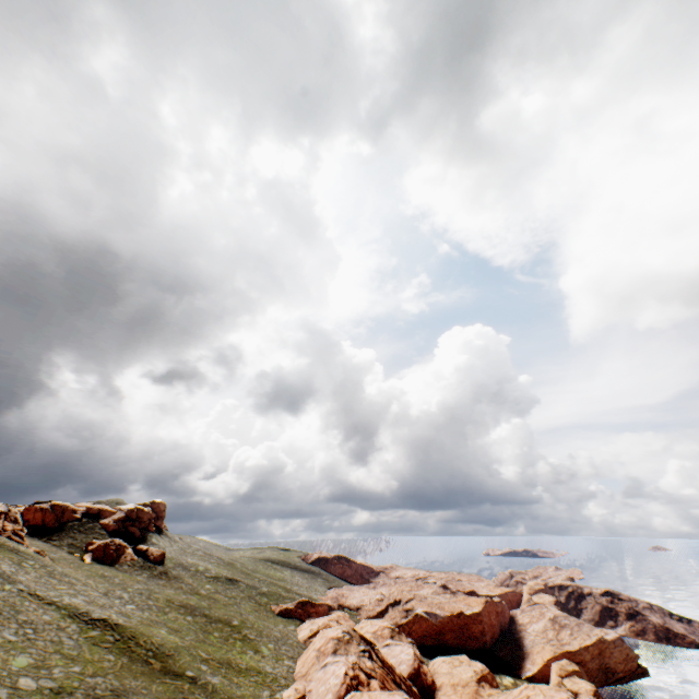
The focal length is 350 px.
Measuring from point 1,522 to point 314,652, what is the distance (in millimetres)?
46331

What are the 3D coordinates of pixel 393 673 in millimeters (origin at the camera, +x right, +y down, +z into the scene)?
(5541, 40566, 43781)

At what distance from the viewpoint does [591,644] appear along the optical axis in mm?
67562

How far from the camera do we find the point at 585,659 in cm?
6631

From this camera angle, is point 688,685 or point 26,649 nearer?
point 26,649

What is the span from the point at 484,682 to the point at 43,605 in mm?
59113

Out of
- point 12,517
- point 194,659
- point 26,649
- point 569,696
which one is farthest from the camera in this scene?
point 12,517

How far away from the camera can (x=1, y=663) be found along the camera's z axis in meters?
25.3

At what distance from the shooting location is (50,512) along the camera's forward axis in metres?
63.8

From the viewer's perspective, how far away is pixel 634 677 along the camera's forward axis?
67875mm

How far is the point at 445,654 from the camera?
67.4 meters

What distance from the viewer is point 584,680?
59.2 metres

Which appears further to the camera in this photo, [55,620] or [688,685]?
[688,685]

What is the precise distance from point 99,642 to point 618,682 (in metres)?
89.2

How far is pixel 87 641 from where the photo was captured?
32562 mm

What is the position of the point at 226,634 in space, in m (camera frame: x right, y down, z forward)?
(-17.00, 39.35, 48.34)

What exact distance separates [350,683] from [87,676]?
2455cm

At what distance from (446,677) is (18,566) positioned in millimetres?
58330

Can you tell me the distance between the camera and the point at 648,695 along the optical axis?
206ft

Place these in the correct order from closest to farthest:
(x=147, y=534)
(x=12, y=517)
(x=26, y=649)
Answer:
(x=26, y=649) → (x=12, y=517) → (x=147, y=534)

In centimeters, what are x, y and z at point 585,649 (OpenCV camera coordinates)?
(4541, 5758, 6712)

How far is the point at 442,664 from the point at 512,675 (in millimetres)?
20093

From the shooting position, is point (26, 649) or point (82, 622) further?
point (82, 622)
